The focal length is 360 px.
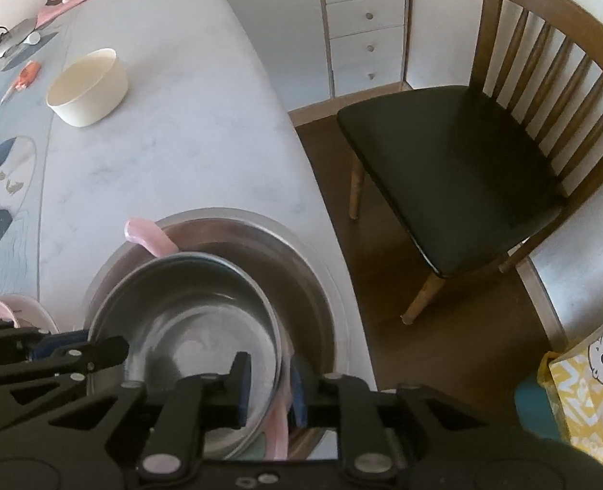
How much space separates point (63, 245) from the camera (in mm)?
311

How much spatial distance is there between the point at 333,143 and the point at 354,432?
4.213 feet

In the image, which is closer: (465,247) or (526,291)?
(465,247)

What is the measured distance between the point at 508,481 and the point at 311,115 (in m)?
1.362

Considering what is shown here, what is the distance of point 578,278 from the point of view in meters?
0.726

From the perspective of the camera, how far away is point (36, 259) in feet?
1.014

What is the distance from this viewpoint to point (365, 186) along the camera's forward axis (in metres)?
1.172

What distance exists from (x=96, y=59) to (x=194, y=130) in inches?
8.46

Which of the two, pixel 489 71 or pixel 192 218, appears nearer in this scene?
pixel 192 218

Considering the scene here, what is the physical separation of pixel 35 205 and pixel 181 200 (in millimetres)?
213

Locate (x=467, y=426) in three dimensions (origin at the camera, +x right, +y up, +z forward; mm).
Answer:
(39, -40, 68)

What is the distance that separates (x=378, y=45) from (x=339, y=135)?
375 millimetres

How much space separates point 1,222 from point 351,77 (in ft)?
3.820

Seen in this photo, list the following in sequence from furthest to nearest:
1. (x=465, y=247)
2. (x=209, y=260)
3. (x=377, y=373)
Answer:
1. (x=377, y=373)
2. (x=465, y=247)
3. (x=209, y=260)

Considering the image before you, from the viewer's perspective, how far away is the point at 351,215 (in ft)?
3.667

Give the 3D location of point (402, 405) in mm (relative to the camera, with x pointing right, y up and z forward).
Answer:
(26, -39, 80)

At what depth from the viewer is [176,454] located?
54 mm

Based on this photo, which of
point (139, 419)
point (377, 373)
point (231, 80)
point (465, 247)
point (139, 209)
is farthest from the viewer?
point (377, 373)

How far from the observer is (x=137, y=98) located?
1.296 ft

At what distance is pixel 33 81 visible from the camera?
50.1cm

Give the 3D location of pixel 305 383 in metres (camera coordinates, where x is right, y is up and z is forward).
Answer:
(0.002, -0.041, 0.101)

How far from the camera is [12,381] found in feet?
0.351

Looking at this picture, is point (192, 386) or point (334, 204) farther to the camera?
point (334, 204)
